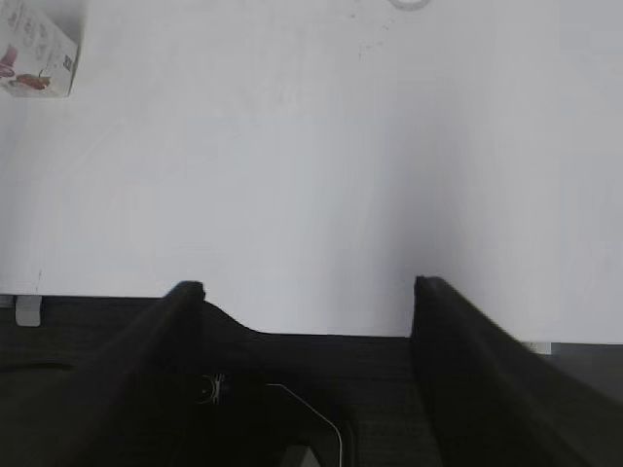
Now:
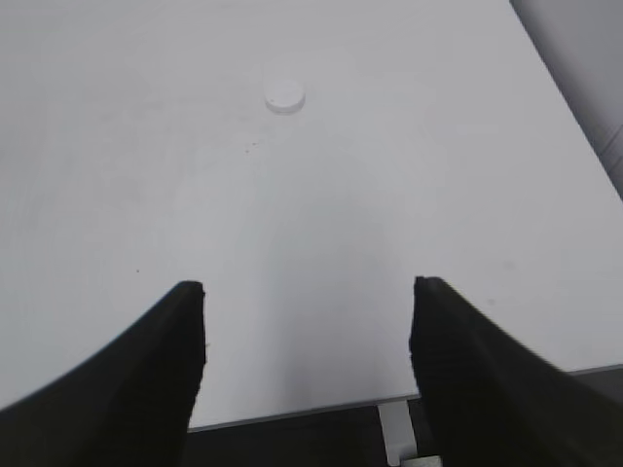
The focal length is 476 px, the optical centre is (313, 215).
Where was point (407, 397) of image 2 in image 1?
hidden
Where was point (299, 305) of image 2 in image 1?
[400, 250]
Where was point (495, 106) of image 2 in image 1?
out of view
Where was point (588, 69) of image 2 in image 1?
out of view
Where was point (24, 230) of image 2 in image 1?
[147, 137]
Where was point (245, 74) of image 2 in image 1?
out of view
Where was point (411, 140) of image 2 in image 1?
[556, 69]
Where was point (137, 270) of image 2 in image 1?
[249, 192]
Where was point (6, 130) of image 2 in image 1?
[124, 24]
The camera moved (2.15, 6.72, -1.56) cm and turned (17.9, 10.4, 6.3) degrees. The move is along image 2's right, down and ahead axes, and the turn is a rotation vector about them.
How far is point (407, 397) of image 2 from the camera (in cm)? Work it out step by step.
Match in image 1: hidden, so can't triangulate
Depth ≈ 33.5 cm
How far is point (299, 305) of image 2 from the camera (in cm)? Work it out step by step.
Match in image 1: (400, 250)
Lens distortion: small
With the camera's turn undone = (400, 250) rotated by (-17.9, -10.4, -6.3) degrees = (327, 401)
Parallax in y = 401 - 305 = 96 px
Pixels from centre = 401 - 215 = 186 px
Depth = (focal length · move down - pixels from centre · move ahead) / parallax = (476 · 6.72 - 186 · (-1.56)) / 96 = (3198.72 - (-290.16)) / 96 = 3488.88 / 96 = 36.3 cm
